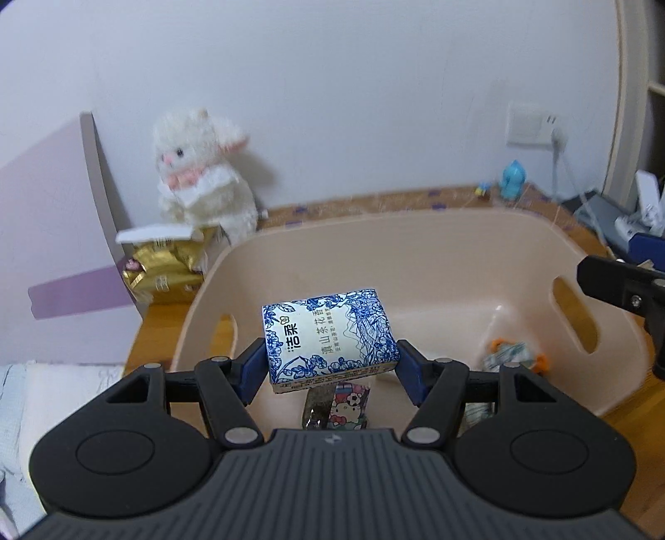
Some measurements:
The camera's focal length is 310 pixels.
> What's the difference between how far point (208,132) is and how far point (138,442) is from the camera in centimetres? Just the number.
33.7
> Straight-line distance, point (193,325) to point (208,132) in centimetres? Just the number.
31.7
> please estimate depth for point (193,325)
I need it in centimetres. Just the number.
19.0
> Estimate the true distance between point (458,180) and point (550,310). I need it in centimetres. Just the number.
40.2
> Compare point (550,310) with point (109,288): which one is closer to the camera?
point (550,310)
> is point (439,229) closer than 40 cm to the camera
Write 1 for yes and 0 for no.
1
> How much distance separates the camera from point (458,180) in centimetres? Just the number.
57.1
